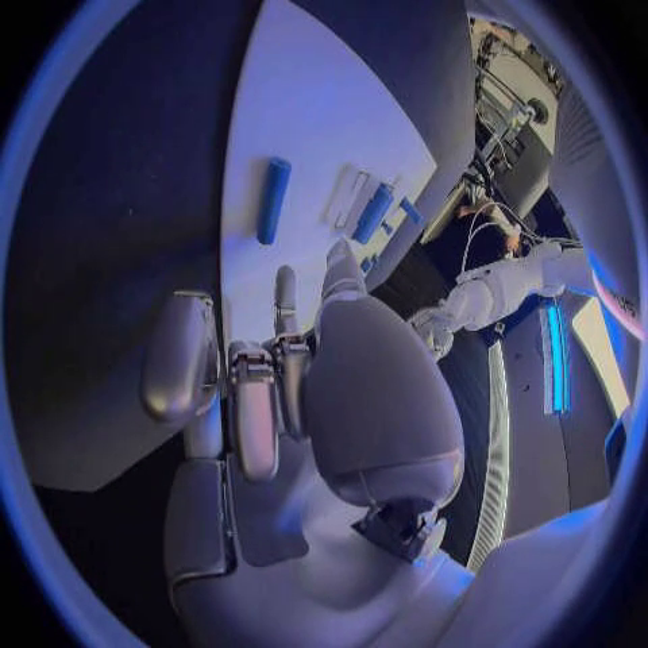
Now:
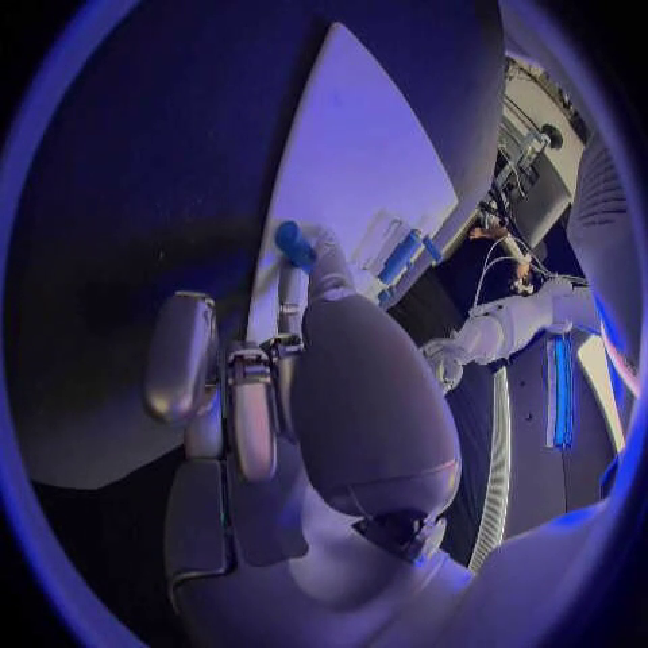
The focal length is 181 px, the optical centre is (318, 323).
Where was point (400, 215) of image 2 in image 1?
[368, 169]
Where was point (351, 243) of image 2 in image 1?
[319, 200]
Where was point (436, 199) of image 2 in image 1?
[411, 161]
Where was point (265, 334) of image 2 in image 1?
[241, 300]
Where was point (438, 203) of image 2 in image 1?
[413, 165]
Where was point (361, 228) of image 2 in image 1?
[327, 184]
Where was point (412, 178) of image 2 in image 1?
[377, 133]
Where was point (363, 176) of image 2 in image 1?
[321, 127]
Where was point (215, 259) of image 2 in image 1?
[181, 216]
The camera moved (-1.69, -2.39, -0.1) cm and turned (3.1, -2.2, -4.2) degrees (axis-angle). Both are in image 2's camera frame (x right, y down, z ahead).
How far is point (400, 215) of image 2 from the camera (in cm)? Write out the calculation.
Same point in image 1: (368, 169)
Lens distortion: too large to triangulate
Estimated depth ≈ 17.3 cm
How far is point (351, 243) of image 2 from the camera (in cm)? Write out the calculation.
Same point in image 1: (319, 200)
Lens distortion: too large to triangulate
Estimated depth ≈ 15.9 cm
